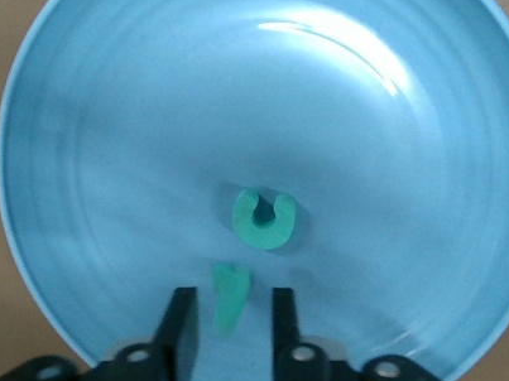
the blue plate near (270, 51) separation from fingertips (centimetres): 9.6
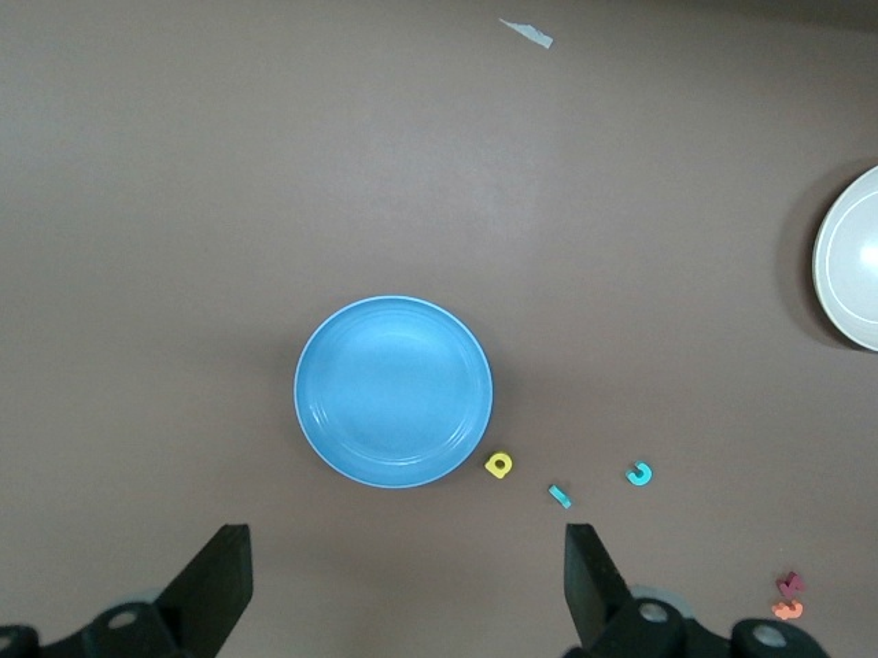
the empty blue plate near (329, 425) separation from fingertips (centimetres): 40.2
